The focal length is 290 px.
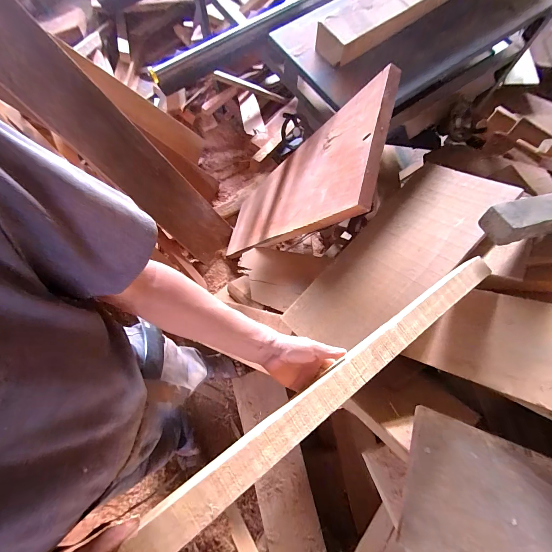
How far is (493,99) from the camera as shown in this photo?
5.341ft

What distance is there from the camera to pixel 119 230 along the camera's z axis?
0.914 ft

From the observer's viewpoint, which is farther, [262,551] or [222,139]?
[222,139]

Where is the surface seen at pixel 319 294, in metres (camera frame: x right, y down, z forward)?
(0.118, 0.050, 0.788)

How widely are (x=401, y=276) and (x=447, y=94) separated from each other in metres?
0.672

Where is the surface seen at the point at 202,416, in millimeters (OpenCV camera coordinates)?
(-309, 589, 1219)

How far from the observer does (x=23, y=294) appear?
0.210 m

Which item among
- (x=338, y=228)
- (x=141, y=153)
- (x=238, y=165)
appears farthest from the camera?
(x=238, y=165)

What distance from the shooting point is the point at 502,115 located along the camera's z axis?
55.70 inches

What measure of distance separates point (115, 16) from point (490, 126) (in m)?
2.054

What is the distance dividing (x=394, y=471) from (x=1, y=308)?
809mm

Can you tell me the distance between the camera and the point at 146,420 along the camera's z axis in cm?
44.5

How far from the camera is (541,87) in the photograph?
5.157ft

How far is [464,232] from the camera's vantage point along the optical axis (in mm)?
702

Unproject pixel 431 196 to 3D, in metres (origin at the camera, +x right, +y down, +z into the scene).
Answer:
(0.426, -0.218, 0.798)

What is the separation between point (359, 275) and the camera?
2.504 feet

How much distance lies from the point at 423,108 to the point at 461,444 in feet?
3.011

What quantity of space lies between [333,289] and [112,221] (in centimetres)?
59.4

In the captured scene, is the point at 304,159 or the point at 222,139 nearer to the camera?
the point at 304,159

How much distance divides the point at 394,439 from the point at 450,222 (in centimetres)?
53.2

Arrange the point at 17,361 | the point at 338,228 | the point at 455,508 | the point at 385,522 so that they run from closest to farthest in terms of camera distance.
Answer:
1. the point at 17,361
2. the point at 455,508
3. the point at 385,522
4. the point at 338,228

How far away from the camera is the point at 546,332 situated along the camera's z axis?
55.5 centimetres

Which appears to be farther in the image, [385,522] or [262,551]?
[262,551]
